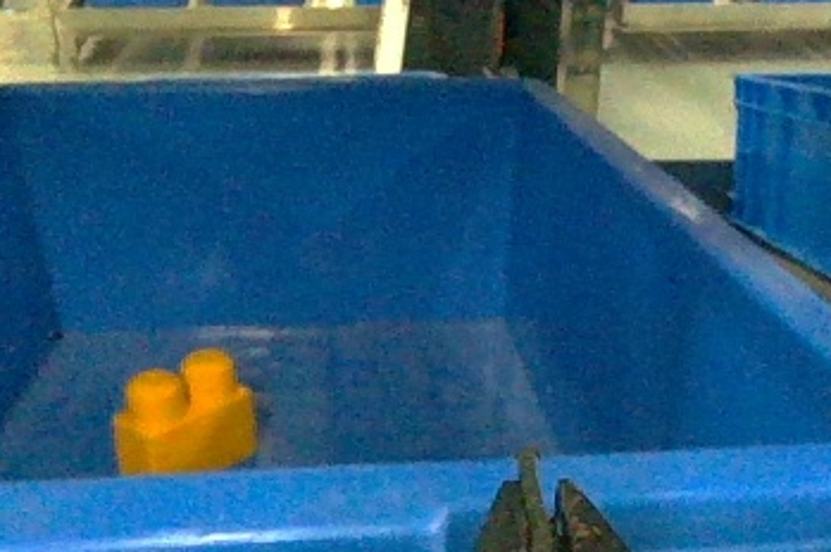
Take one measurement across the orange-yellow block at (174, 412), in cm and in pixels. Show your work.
True span ≈ 6.6 cm
Edge pixels: (115, 416), (253, 407)
Apparent span = √((253 - 115)² + (416 - 407)²) = 138 px
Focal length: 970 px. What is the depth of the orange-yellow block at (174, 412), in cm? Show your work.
Distance from the camera = focal length × true span / apparent span = 970 × 6.6 / 138 = 46.4 cm
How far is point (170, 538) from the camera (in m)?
0.16
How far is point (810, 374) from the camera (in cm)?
24.5
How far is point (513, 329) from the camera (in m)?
0.63
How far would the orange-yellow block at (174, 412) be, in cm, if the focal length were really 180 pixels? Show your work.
Distance from the camera = focal length × true span / apparent span = 180 × 6.6 / 138 = 8.6 cm
